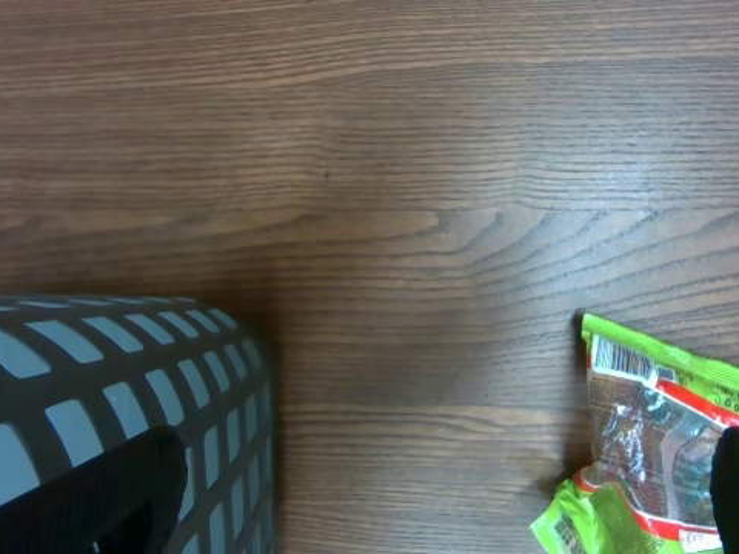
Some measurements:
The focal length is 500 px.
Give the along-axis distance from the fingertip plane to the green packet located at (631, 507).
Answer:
It's 11.5 centimetres.
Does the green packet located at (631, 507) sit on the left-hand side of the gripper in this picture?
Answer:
no
